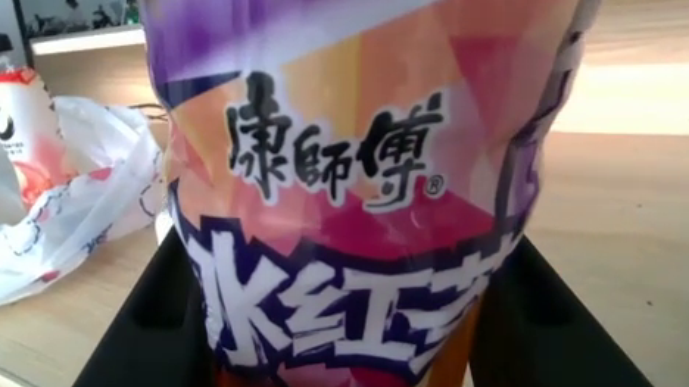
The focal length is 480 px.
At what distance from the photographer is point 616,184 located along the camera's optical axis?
0.445m

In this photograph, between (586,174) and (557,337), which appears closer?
(557,337)

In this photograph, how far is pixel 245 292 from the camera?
6.9 cm

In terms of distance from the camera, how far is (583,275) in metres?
0.343

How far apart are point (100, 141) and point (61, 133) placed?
0.149 feet

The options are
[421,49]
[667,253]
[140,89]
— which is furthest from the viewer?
[140,89]

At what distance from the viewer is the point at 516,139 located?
6.6 centimetres

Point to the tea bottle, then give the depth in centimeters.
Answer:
[377,186], 6.1 centimeters

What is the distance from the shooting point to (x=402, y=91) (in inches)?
2.22

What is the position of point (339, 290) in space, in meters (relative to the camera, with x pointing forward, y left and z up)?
(0.068, 0.001, -0.014)

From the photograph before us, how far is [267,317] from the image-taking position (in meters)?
0.070

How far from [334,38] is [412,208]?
2.4 cm

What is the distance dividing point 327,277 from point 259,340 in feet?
0.055

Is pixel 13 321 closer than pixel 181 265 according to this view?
No

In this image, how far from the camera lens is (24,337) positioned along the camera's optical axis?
35.1cm

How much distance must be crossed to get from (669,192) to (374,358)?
43.9cm

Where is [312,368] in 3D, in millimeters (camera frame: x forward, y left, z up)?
(74, 5, -27)

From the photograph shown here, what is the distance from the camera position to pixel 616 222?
0.394 metres
